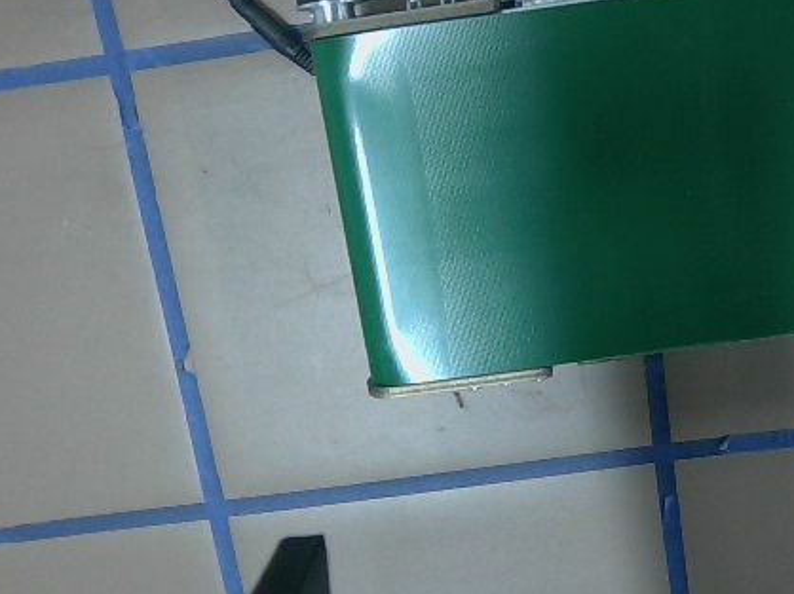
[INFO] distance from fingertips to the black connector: 32.8 centimeters.
